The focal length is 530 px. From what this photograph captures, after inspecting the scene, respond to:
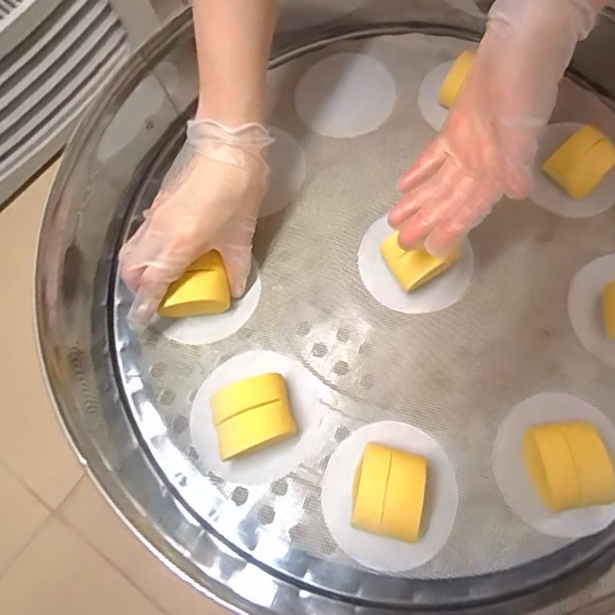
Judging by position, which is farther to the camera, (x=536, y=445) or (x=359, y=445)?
(x=359, y=445)

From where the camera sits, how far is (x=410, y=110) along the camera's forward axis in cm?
48.1

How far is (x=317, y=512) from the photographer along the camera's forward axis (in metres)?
0.406

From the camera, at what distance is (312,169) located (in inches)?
18.79

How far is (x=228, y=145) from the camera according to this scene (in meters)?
0.389

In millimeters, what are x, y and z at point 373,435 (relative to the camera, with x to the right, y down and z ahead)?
(55, 92, 414)

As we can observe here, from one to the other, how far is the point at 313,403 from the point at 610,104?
1.295 feet

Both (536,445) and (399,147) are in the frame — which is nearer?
(536,445)

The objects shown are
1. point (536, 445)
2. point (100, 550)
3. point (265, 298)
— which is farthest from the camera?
point (100, 550)

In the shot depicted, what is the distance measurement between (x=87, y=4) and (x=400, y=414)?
1037 mm

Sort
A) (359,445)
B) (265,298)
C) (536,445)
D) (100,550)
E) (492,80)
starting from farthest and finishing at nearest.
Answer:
1. (100,550)
2. (265,298)
3. (359,445)
4. (536,445)
5. (492,80)

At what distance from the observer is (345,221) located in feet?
1.513

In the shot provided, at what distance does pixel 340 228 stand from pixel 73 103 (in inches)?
36.61

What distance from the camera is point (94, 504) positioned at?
99.0 cm

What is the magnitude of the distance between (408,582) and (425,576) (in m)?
0.012

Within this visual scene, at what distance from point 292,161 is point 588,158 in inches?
10.35

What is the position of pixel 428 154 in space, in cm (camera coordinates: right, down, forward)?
(9.0, -11.4, 36.7)

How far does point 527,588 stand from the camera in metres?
0.368

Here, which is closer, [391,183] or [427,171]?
[427,171]

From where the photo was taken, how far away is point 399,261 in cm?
41.1

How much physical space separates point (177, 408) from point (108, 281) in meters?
0.124

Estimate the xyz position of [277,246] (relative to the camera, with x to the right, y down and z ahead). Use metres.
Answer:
(-0.022, -0.057, 0.465)

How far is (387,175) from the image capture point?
1.514 feet
